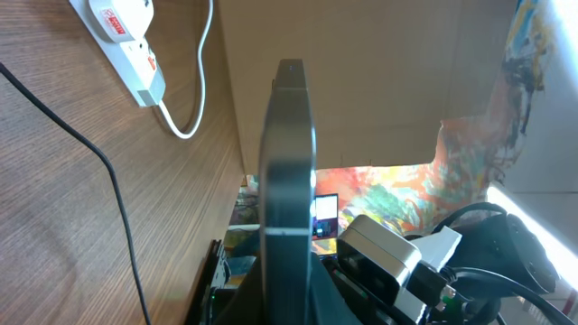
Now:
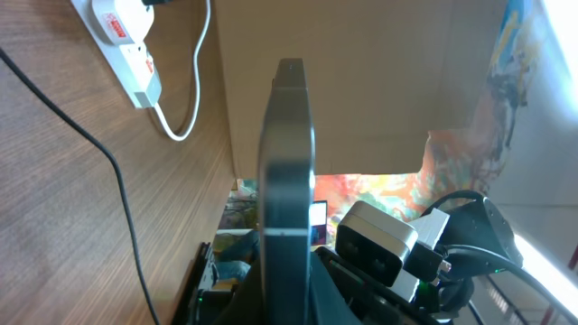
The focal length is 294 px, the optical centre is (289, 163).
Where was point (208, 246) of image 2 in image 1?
[219, 243]
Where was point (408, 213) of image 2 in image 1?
[421, 204]
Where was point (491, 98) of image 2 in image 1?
[505, 84]
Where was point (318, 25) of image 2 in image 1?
[323, 15]
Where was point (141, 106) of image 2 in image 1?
[145, 104]
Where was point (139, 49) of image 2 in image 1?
[140, 46]
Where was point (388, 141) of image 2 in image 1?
[399, 131]
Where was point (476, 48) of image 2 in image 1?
[490, 31]
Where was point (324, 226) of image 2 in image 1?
[335, 219]
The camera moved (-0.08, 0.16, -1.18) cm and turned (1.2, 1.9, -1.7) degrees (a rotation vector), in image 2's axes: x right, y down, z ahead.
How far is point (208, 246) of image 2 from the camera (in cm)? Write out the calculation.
Same point in image 1: (219, 243)
Lens distortion: small
Without the rotation = (219, 243) rotated by (-1.2, -1.9, 1.7) degrees = (206, 248)
Shift in x = 206 - 208 = -2 px, too small to triangulate
Depth ≈ 66.5 cm
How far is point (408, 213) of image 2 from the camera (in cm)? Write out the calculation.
Same point in image 1: (421, 204)
Lens distortion: small
Without the rotation = (421, 204) rotated by (-1.2, -1.9, 1.7) degrees = (409, 213)
Shift in x = 409 - 408 = 1 px, too small to triangulate
Depth ≈ 287.1 cm
